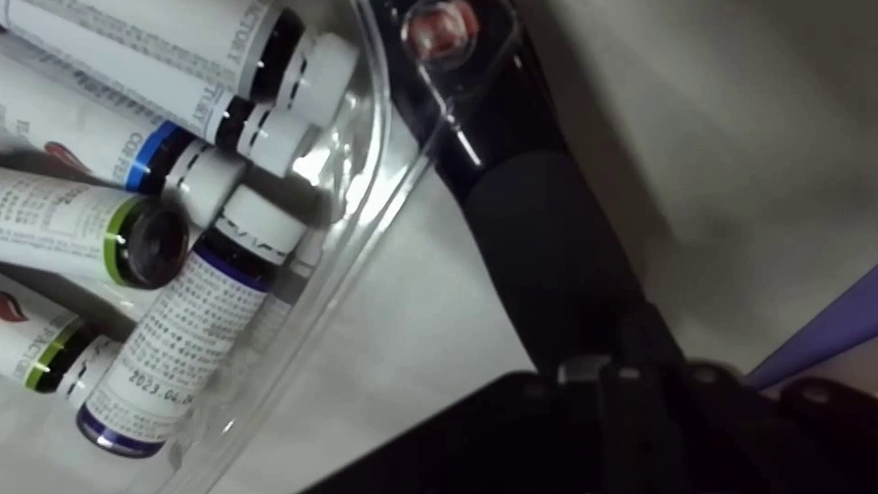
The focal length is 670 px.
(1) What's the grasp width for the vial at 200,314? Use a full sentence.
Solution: The width of the vial at 200,314 is 0.9 in.
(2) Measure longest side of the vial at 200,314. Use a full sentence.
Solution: The longest measurement of the vial at 200,314 is around 3.1 in.
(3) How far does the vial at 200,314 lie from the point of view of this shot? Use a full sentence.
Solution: Looking through the camera, the vial at 200,314 is about 7.2 in away.
